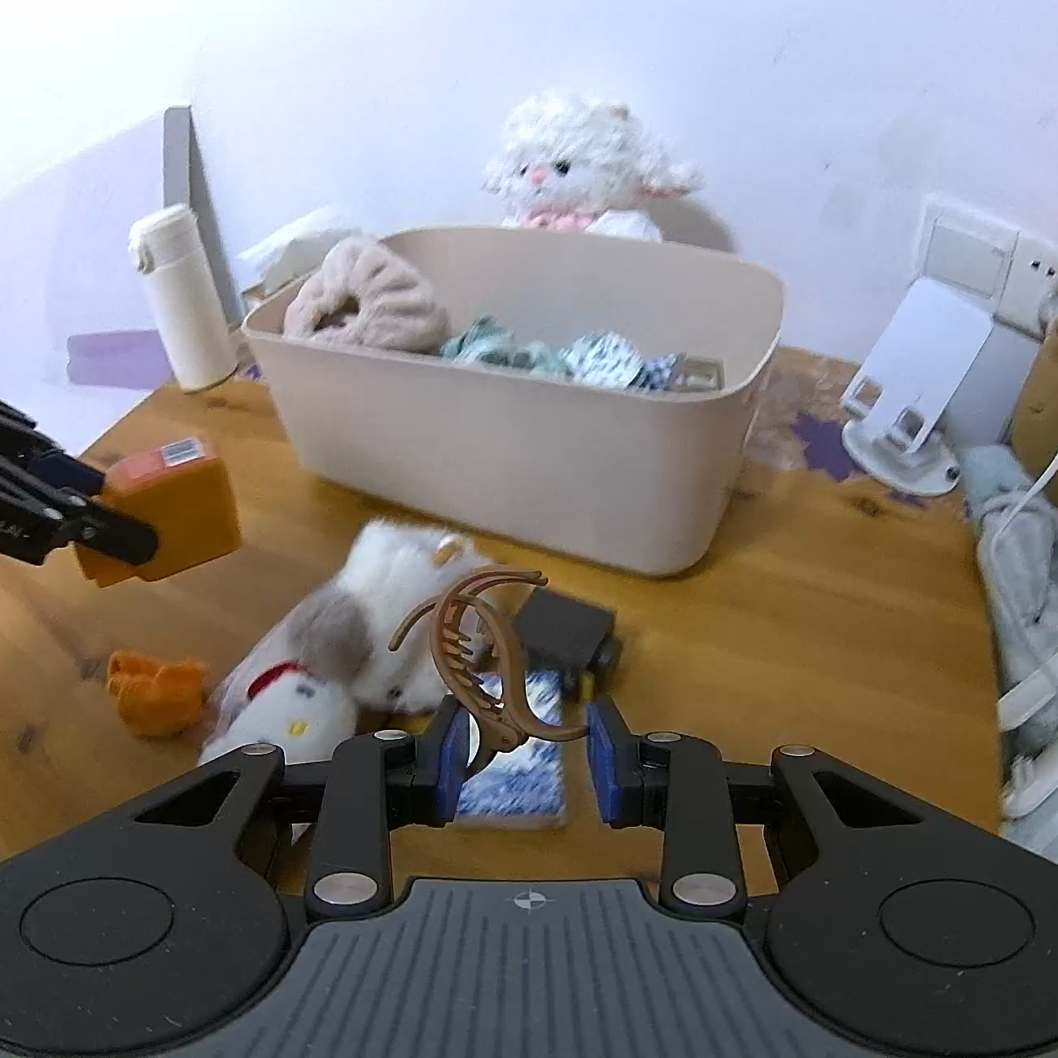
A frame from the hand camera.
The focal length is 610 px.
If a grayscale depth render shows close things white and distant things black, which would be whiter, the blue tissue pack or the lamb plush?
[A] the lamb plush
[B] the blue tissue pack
[B]
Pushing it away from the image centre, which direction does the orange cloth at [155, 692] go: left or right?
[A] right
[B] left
[B]
